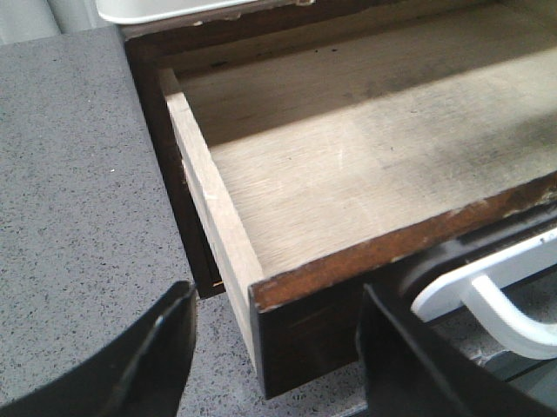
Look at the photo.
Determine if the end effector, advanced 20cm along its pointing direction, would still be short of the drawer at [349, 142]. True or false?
false
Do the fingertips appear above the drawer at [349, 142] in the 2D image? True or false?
false
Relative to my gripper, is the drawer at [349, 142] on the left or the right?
right
